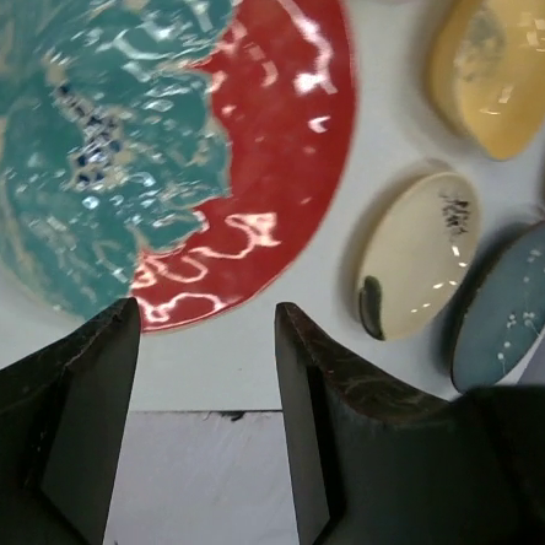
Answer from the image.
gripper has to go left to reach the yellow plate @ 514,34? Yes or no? No
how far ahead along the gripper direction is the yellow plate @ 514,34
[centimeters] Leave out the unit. 28.9
